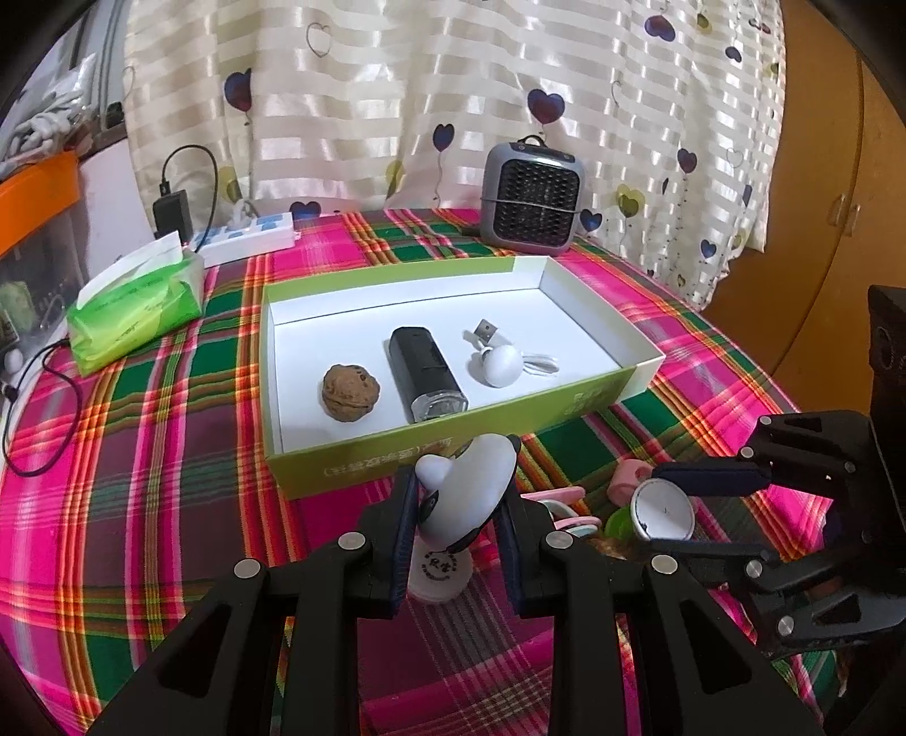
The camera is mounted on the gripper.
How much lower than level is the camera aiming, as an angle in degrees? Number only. 40
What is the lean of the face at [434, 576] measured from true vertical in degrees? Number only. 86
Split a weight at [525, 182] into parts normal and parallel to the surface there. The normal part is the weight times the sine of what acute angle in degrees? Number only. 2
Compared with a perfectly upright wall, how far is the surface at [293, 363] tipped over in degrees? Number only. 89
